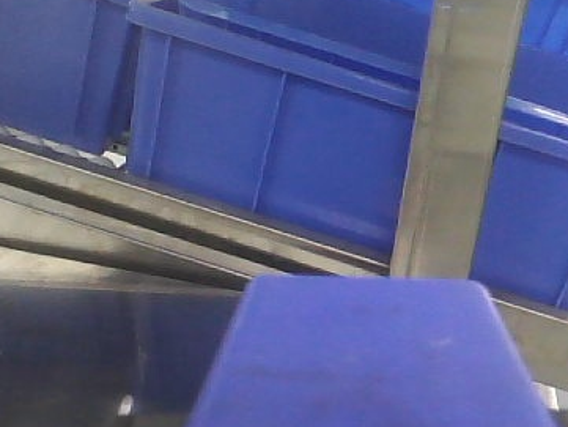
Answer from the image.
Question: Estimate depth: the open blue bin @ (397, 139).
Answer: About 68 centimeters.

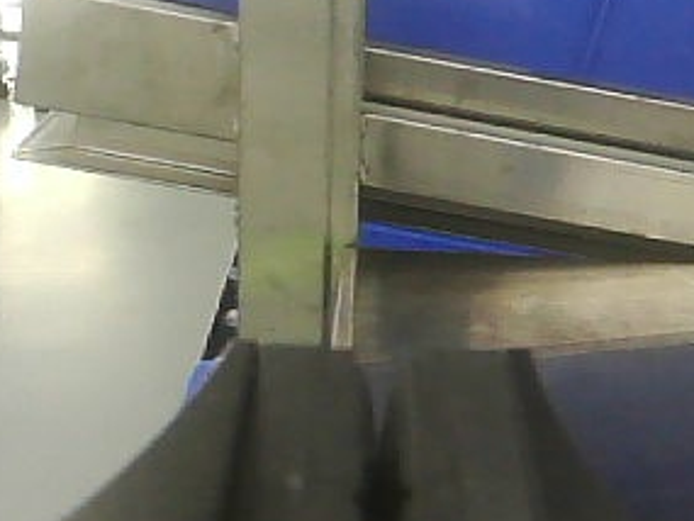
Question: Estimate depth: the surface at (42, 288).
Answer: About 227 centimeters.

